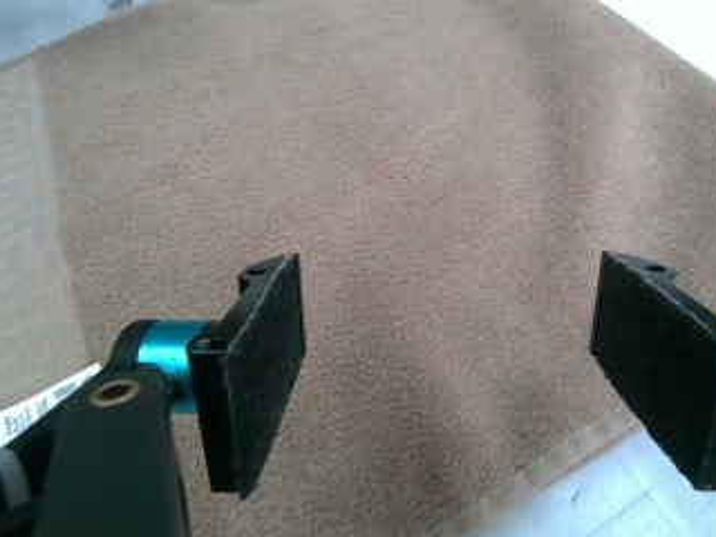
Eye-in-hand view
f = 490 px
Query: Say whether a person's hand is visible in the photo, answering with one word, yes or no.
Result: No
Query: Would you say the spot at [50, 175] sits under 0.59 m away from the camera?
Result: yes
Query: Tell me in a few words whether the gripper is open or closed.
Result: The gripper is open.
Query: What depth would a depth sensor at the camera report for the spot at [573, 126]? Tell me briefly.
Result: The spot at [573, 126] is at a depth of 0.219 m.
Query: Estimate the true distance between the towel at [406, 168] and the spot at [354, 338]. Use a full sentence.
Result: The vector from the towel at [406, 168] to the spot at [354, 338] has a length of 0.085 m.
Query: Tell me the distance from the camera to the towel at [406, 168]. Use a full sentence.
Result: From the viewpoint of this photo, the towel at [406, 168] is 0.219 m away.
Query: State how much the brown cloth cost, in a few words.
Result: Can't tell from the photo.
